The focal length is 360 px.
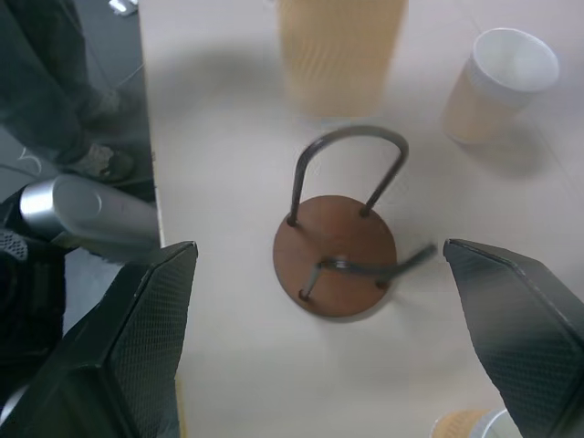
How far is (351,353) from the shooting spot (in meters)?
0.282

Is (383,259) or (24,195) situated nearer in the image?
(383,259)

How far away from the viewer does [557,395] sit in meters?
0.063

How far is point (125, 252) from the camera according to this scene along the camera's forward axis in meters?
0.492

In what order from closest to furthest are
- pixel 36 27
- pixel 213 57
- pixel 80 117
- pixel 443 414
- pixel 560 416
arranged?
pixel 560 416, pixel 443 414, pixel 213 57, pixel 36 27, pixel 80 117

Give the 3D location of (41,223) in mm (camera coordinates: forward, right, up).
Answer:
(402, -276, -5)

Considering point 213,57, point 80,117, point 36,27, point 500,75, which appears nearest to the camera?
point 500,75

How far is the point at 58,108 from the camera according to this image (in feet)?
2.828

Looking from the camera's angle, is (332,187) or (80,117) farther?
(80,117)

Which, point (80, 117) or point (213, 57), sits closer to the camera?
point (213, 57)

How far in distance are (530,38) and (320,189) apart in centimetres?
22.4

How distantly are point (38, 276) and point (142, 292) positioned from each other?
38.2 cm

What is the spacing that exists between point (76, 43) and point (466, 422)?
104.5cm

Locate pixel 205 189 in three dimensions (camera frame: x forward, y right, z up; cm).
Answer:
(33.0, -7.4, 2.7)

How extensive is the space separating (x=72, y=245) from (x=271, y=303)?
11.15 inches

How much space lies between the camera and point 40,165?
103.9 cm

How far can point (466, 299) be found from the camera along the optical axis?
9.2 centimetres

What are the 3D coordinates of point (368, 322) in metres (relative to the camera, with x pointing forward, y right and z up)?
(0.291, 0.065, -0.084)

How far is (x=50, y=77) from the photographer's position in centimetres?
83.7

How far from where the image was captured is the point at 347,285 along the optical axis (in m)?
0.298

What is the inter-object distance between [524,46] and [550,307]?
0.341 meters

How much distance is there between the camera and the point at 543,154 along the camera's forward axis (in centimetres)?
36.8

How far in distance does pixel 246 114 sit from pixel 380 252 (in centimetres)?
18.8
